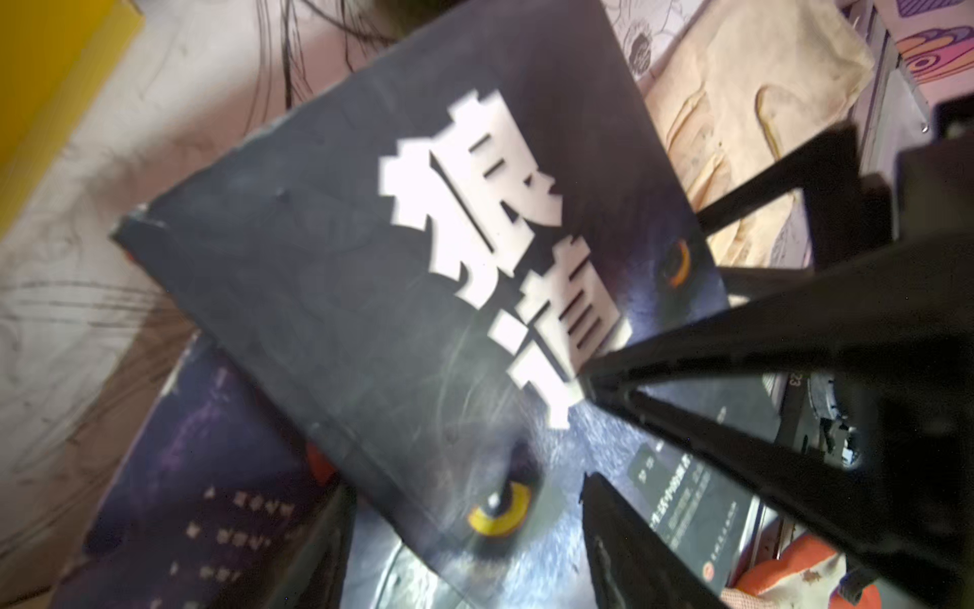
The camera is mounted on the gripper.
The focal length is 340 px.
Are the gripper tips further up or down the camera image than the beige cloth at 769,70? down
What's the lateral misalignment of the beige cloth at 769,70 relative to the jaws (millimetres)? right 200mm
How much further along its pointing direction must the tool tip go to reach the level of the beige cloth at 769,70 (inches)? around 8.1in
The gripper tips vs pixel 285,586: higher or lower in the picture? higher
